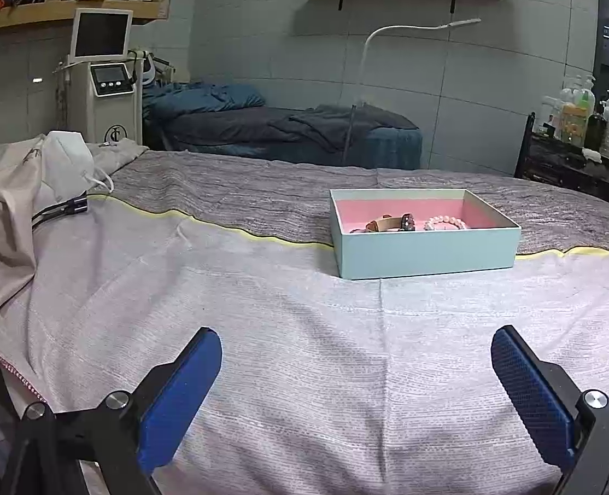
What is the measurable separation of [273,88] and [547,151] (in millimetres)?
1803

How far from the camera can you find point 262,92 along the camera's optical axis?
217.4 centimetres

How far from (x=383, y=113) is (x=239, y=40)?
5.119ft

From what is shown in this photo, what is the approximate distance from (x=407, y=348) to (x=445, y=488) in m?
0.11

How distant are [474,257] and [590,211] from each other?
0.44 meters

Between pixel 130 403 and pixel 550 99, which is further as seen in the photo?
pixel 550 99

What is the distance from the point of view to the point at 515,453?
0.14 meters

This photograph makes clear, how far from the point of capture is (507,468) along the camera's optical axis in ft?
0.44

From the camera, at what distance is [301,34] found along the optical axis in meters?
1.83

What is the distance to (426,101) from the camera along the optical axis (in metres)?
1.50

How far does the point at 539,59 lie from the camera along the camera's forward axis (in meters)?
1.06

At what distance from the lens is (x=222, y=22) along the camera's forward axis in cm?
223.7

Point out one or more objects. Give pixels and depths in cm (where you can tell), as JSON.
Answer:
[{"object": "pearl bead bracelet", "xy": [444, 219]}, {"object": "pale-blue cardboard box", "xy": [426, 253], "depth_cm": 31.2}]

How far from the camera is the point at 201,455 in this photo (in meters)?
0.16

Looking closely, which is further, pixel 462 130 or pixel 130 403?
pixel 462 130

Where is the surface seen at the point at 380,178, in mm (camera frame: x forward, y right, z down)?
(628, 145, -133)

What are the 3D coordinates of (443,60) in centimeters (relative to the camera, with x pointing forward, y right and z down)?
(136.5, 65.8, -92.4)

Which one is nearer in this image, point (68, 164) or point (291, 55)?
point (68, 164)
